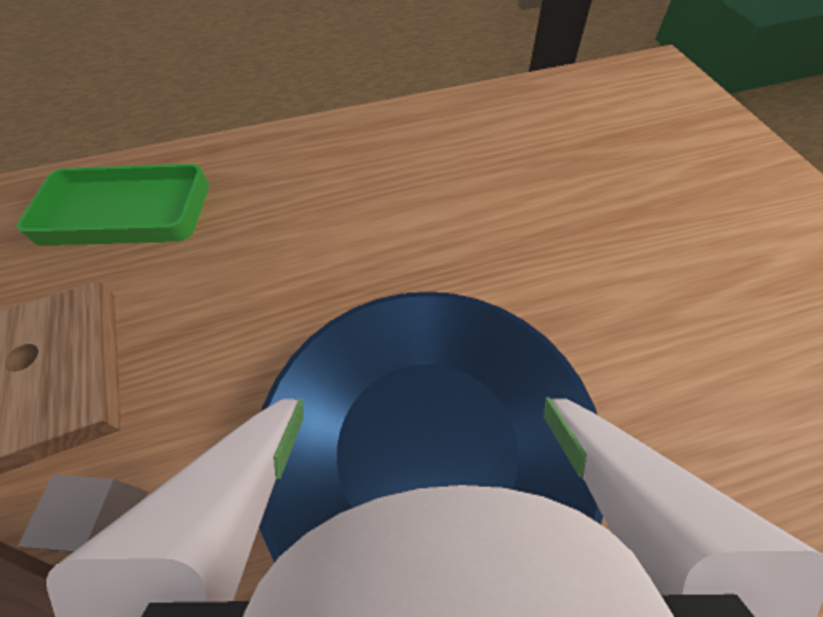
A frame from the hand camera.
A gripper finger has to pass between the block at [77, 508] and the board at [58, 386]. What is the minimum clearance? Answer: 2.3 cm
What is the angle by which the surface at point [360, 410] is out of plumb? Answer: 90°
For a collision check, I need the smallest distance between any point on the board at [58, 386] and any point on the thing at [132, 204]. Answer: 4.1 cm
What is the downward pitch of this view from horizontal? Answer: 57°
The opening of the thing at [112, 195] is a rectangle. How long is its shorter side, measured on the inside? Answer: 5.4 cm
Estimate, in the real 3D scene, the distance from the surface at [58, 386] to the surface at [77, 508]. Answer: 7.1 cm
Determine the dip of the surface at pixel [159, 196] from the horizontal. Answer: 0°
